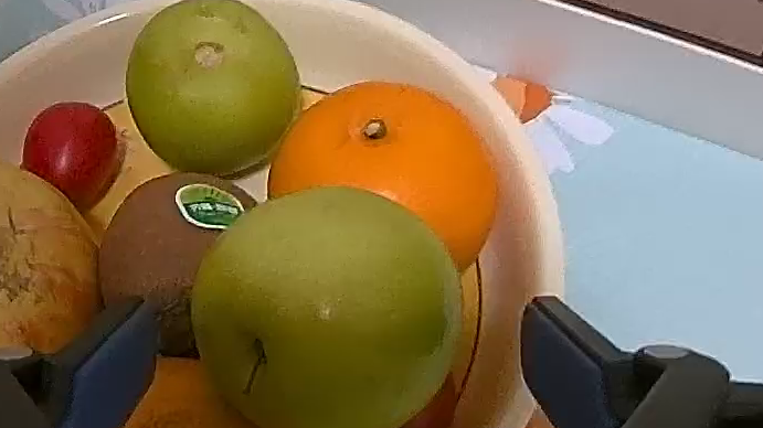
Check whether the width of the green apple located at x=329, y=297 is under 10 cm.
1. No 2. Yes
2
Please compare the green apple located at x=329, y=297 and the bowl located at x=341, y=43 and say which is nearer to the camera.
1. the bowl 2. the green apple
2
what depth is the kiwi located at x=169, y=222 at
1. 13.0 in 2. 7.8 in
2
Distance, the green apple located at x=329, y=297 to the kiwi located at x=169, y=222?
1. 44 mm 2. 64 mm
2
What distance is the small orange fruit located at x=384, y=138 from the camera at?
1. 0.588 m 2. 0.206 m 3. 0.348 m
2
